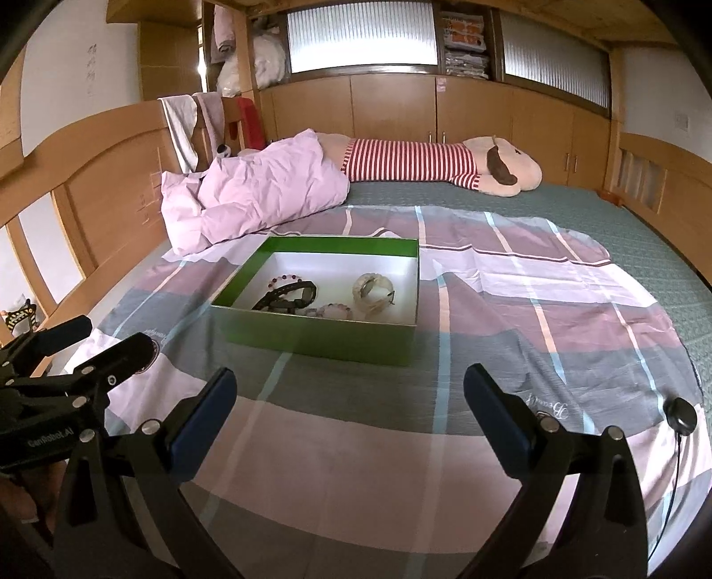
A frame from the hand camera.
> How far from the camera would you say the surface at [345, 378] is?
approx. 32.1 cm
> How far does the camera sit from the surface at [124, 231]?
approx. 51.3 cm
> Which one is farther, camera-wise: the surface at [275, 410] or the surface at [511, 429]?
the surface at [275, 410]
